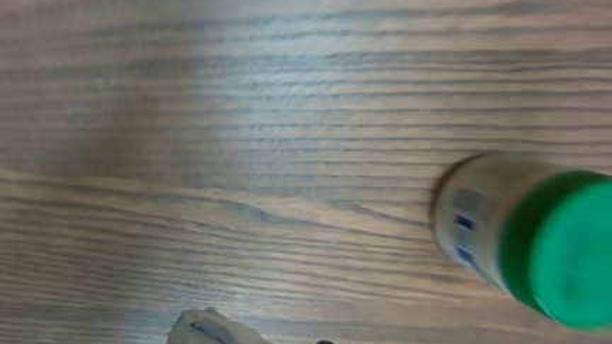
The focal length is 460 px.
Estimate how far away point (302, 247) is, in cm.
26.3
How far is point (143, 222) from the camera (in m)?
0.249
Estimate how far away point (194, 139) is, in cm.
24.2
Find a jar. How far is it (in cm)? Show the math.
Pixel: (558, 231)
Opposite edges: (534, 307), (568, 169)
Size in pixels = √((568 - 534)² + (307 - 169)²) = 142 px
Real size ≈ 6.2 cm
Distance = focal length × real size / size in pixels = 460 × 6.2 / 142 = 20.1 cm
